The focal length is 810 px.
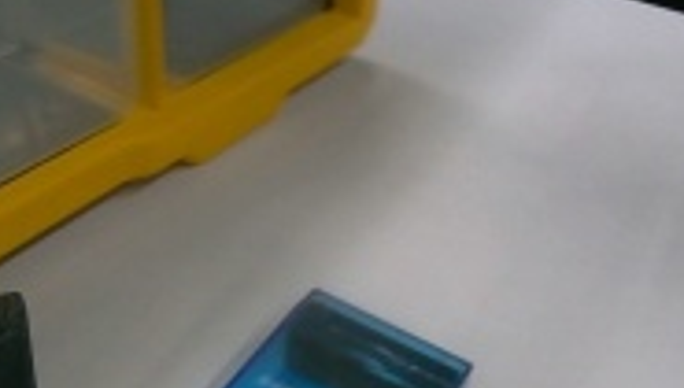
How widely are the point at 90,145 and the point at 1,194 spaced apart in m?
0.04

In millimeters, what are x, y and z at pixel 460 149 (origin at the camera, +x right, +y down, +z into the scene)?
(49, -18, 338)

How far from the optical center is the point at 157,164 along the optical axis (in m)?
0.29

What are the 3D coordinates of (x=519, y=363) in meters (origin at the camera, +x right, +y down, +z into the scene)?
(0.054, 0.052, 0.242)

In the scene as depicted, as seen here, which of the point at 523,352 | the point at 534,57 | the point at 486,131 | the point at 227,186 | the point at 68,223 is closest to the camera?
the point at 523,352

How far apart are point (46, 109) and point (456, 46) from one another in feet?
0.75

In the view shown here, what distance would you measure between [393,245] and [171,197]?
8.1 cm

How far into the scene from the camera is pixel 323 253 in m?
0.27

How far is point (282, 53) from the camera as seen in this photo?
0.34 meters

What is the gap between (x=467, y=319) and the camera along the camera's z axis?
0.26 metres

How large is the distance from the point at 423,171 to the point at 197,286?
111 mm

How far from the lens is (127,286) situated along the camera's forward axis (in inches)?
9.75

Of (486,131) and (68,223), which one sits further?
(486,131)

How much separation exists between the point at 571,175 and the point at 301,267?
13.0cm

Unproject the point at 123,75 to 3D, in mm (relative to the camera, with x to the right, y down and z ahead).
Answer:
(-74, -40, 276)

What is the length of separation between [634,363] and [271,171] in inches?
5.74

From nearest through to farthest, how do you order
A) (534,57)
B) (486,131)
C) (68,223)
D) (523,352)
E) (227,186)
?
1. (523,352)
2. (68,223)
3. (227,186)
4. (486,131)
5. (534,57)

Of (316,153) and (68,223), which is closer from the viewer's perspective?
(68,223)

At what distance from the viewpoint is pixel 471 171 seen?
32.5 cm

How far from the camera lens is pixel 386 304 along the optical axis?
256 mm

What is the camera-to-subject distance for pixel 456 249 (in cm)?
28.3

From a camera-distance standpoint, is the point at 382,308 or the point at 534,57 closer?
the point at 382,308

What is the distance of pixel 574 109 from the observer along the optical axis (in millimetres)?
376
